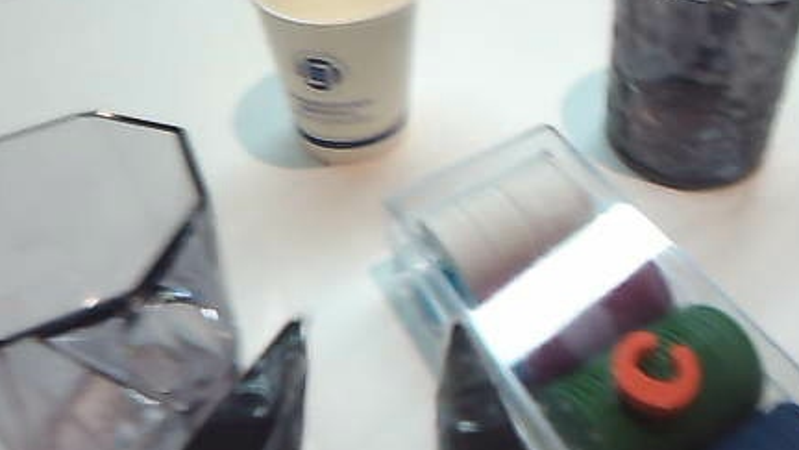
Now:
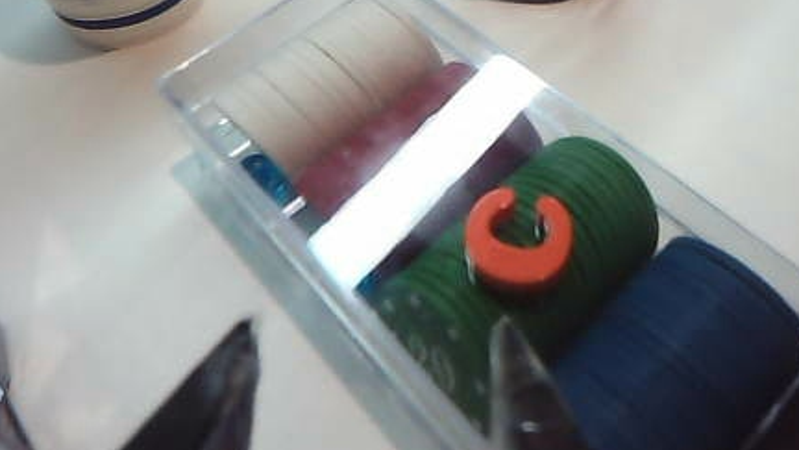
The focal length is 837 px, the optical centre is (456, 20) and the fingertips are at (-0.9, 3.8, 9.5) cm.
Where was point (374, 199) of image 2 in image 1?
[539, 318]
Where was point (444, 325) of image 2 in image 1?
[590, 429]
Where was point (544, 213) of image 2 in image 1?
[678, 360]
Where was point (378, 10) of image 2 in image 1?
[555, 173]
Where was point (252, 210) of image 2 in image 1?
[440, 310]
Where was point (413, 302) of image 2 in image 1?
[566, 408]
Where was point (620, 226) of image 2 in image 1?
[734, 382]
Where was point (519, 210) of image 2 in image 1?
[657, 353]
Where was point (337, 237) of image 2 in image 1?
[509, 343]
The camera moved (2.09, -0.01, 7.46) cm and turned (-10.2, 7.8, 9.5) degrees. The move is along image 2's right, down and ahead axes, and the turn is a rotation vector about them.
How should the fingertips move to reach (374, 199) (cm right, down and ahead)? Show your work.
In image 1: (539, 318)
Lens distortion: small
Without the rotation = (539, 318) rotated by (10.2, -7.8, -9.5) degrees = (457, 150)
Disparity in x = 457 - 374 = 83 px
Pixels from centre = 457 - 456 = 1 px
Depth = (focal length × move right - pixels from centre × move ahead) / disparity = (837 × 2.09 - 1 × 7.46) / 83 = (1749.33 - 7.46) / 83 = 1741.87 / 83 = 21.0 cm
Right of the camera = (x - centre x) × depth / focal length = (374 - 456) × 21.0 / 837 = -2.1 cm
Down from the camera = (y - centre y) × depth / focal length = (199 - 20) × 21.0 / 837 = 4.5 cm
Offset = (right, down, depth) - fingertips = (-2.1, 4.5, 21.0) - (-0.9, 3.8, 9.5) = (-1.2, 0.7, 11.5) cm
Between the fingers? no
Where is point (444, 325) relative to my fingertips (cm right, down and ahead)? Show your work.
In image 1: (590, 429)
Lens distortion: small
Without the rotation = (590, 429) rotated by (10.2, -7.8, -9.5) degrees = (519, 237)
Disparity in y = 237 - 325 = -88 px
Pixels from centre = 237 - 20 = 217 px
Depth = (focal length × move down - pixels from centre × move ahead) / disparity = (837 × (-0.01) - 217 × 7.46) / (-88) = (-8.37 - 1618.82) / (-88) = -1627.19 / (-88) = 18.5 cm
Right of the camera = (x - centre x) × depth / focal length = (444 - 456) × 18.5 / 837 = -0.3 cm
Down from the camera = (y - centre y) × depth / focal length = (325 - 20) × 18.5 / 837 = 6.7 cm
Offset = (right, down, depth) - fingertips = (-0.3, 6.7, 18.5) - (-0.9, 3.8, 9.5) = (0.6, 2.9, 9.0) cm
Between the fingers? no
